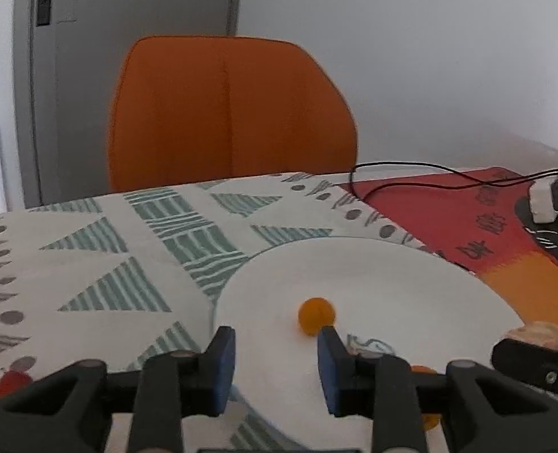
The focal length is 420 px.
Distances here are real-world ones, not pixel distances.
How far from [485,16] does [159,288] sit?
84.2cm

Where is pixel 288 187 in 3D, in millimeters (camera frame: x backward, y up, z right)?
(-490, 45, 11)

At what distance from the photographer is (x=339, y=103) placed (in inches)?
30.62

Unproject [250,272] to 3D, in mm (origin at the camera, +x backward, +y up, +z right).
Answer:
(-270, -30, -18)

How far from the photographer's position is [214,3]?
148.6 cm

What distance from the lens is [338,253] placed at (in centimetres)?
31.1

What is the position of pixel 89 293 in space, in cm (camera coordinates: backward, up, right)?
(-27.7, -4.7, -13.5)

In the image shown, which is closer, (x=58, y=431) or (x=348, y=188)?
(x=58, y=431)

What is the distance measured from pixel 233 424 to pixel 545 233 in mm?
498

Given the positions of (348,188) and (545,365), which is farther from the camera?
(348,188)

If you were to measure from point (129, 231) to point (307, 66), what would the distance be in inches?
21.71

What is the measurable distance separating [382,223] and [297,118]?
0.431 m

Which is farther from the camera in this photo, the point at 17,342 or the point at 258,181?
the point at 258,181

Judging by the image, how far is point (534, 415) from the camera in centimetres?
6.3

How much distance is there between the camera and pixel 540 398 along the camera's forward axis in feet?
0.232

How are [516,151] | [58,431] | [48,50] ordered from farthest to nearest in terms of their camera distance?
[48,50]
[516,151]
[58,431]

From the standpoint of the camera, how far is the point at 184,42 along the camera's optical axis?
0.671 meters

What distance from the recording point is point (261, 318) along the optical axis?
0.828ft

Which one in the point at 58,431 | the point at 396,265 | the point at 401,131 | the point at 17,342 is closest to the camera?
the point at 58,431

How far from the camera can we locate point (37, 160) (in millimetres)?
1375

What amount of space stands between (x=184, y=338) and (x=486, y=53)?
830mm

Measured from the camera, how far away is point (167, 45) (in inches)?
25.38

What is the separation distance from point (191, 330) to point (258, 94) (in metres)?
0.578
